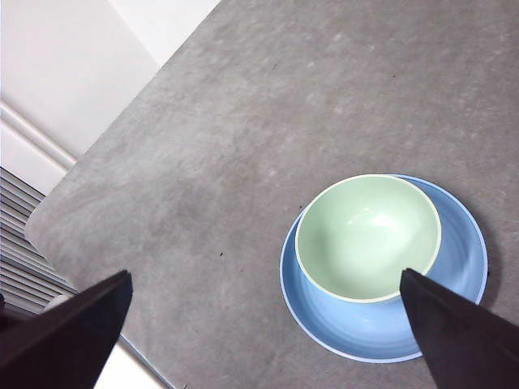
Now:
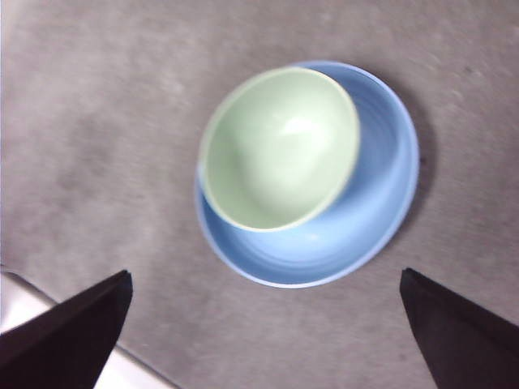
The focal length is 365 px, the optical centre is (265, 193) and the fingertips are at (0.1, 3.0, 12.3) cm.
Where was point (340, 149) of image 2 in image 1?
[416, 249]
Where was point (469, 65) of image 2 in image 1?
out of view
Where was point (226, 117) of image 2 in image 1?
[320, 200]
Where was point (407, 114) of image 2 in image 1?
[480, 232]
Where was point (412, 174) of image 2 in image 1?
[483, 283]
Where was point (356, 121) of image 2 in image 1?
[440, 226]
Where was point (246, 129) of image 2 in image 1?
[334, 214]
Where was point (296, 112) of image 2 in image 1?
[382, 210]
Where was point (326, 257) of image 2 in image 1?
[392, 341]
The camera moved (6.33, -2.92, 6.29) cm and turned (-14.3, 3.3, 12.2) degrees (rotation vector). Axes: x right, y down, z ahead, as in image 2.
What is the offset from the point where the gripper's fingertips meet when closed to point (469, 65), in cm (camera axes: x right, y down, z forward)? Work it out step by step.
Match in image 1: out of view, so can't triangulate
Depth by eye: about 29.2 cm
Right of the camera = (x - centre x) * depth / focal length = (469 - 265) * 29.2 / 365 = 16.3 cm
Down from the camera = (y - centre y) * depth / focal length = (65 - 193) * 29.2 / 365 = -10.2 cm
Offset = (right, down, depth) - fingertips = (16.3, -10.2, 29.2) - (0.1, 3.0, 12.3) = (16.2, -13.2, 16.9) cm
Between the fingers? no
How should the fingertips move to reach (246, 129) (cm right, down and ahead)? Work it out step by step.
Match in image 1: (334, 214)
Lens distortion: small
Corrected for the turn = (334, 214) rotated by (14.3, -3.3, -12.2) degrees = (307, 110)
Parallax in x = 307 - 246 = 61 px
Pixels from centre = 307 - 265 = 42 px
Depth = (focal length * move right - pixels from centre * move ahead) / parallax = (365 * 6.33 - 42 * 6.29) / 61 = (2310.45 - 264.18) / 61 = 2046.27 / 61 = 33.5 cm
Right of the camera = (x - centre x) * depth / focal length = (246 - 265) * 33.5 / 365 = -1.7 cm
Down from the camera = (y - centre y) * depth / focal length = (129 - 193) * 33.5 / 365 = -5.9 cm
Offset = (right, down, depth) - fingertips = (-1.7, -5.9, 33.5) - (0.1, 3.0, 12.3) = (-1.8, -8.9, 21.2) cm
Between the fingers? no
